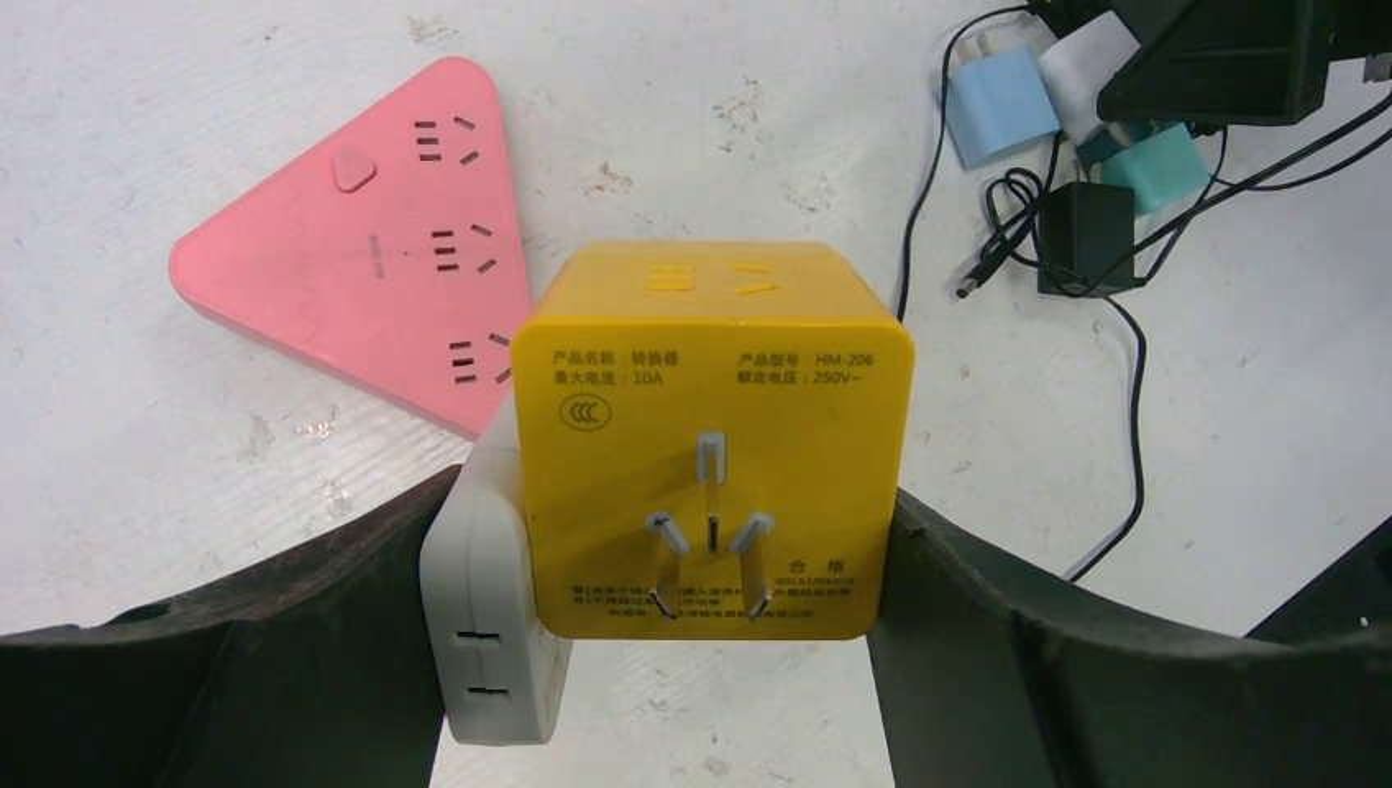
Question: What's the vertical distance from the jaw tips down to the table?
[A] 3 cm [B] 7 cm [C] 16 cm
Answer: [C] 16 cm

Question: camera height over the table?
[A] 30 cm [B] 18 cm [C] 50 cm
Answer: [A] 30 cm

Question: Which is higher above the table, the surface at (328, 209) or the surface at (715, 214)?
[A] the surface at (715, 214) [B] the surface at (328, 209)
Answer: [B] the surface at (328, 209)

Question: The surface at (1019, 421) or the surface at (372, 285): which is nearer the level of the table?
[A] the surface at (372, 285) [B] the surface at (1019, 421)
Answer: [B] the surface at (1019, 421)

